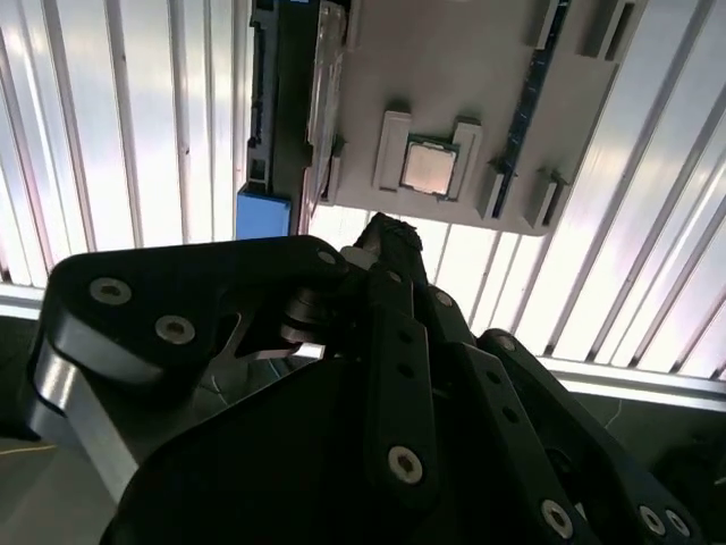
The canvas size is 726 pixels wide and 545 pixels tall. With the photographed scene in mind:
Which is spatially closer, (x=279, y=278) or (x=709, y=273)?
(x=279, y=278)

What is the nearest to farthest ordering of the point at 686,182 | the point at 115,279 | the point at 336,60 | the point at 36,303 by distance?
the point at 115,279 < the point at 336,60 < the point at 686,182 < the point at 36,303

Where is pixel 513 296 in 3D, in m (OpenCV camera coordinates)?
(0.127, 0.023, 0.376)

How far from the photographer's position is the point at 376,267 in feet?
0.420

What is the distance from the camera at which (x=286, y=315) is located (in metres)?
0.111

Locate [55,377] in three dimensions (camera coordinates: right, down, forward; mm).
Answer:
(-53, 19, 77)

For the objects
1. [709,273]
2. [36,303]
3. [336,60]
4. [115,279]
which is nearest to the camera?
[115,279]

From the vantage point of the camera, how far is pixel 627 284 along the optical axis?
0.366 metres

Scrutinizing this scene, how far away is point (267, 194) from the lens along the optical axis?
0.561 feet

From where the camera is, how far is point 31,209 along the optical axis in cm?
35.1

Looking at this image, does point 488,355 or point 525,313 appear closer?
point 488,355

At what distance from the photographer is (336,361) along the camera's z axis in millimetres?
93

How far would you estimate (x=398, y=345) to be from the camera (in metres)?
0.093

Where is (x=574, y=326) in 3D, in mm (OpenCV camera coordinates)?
(185, 50, 388)

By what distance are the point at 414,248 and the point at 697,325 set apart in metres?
0.357

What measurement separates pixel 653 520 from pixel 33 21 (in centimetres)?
39.0

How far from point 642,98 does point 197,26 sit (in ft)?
0.962

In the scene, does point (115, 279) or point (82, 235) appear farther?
point (82, 235)

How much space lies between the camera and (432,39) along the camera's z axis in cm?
27.4

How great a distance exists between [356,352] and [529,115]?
23.2 centimetres

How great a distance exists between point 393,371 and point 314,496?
2.8cm

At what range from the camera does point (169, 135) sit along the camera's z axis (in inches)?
12.53

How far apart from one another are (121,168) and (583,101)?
0.327 m
